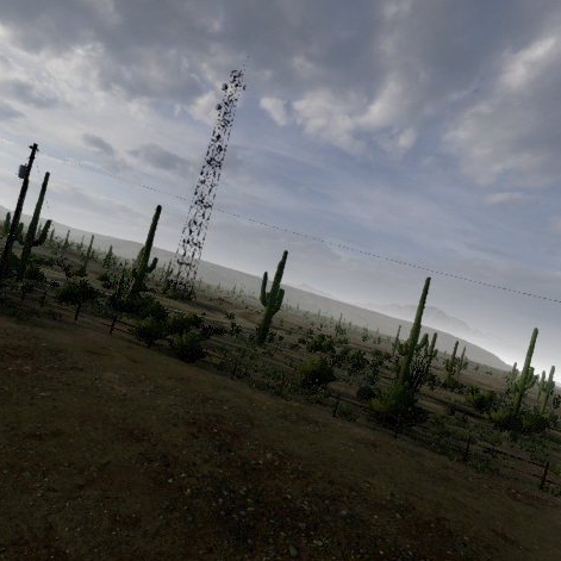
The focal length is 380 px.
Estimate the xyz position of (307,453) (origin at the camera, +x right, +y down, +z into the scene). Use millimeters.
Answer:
(718, 4888, 10647)

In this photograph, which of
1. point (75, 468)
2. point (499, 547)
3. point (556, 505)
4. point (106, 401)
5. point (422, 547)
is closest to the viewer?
point (75, 468)

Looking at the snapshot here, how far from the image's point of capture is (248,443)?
32.7 feet

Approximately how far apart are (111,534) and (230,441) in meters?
4.88

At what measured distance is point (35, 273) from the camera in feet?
103

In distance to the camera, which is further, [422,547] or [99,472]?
[422,547]

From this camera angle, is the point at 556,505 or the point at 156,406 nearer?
the point at 156,406

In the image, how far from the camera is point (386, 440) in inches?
601

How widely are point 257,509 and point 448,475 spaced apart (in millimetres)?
8669

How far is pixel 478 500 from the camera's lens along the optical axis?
36.6ft

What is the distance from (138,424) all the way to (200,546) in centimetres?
422

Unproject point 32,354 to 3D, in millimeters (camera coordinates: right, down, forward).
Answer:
(-8617, 2621, 12383)

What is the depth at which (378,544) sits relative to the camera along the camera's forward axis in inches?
280

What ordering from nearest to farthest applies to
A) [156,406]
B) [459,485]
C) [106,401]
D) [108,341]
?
1. [106,401]
2. [156,406]
3. [459,485]
4. [108,341]

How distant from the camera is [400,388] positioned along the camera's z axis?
23135mm

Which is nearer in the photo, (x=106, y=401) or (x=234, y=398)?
(x=106, y=401)

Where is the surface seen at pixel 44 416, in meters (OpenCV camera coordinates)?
(-5.32, 3.10, 8.02)

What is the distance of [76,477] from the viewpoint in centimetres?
616

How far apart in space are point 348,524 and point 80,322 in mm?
18689

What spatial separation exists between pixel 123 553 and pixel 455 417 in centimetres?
2728

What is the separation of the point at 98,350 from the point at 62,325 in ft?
13.6

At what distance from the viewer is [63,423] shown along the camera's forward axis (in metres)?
7.96

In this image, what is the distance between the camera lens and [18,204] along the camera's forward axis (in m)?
20.2
